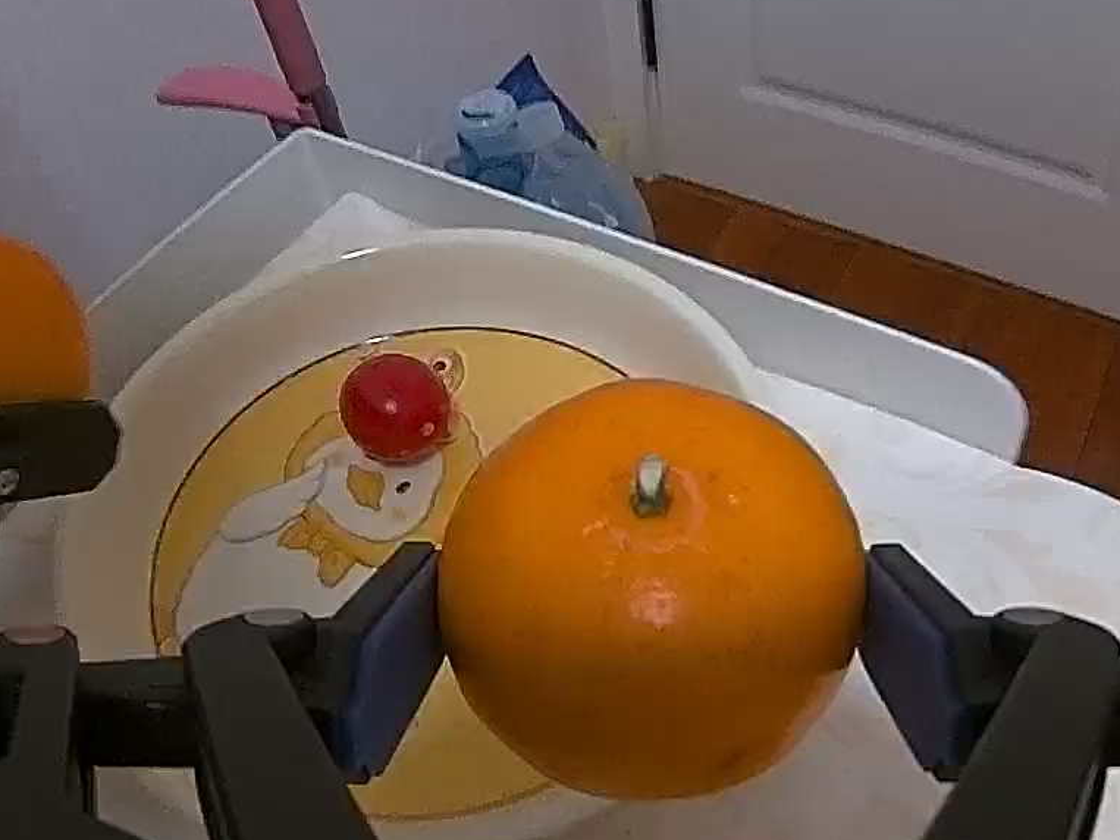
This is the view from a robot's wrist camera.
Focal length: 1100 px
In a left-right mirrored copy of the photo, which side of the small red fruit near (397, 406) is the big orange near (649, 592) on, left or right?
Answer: left
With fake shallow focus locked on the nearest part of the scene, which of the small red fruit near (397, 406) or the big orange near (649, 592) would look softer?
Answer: the small red fruit
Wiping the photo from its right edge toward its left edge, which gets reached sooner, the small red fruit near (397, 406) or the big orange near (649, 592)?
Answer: the big orange
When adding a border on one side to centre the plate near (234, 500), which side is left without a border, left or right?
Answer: right
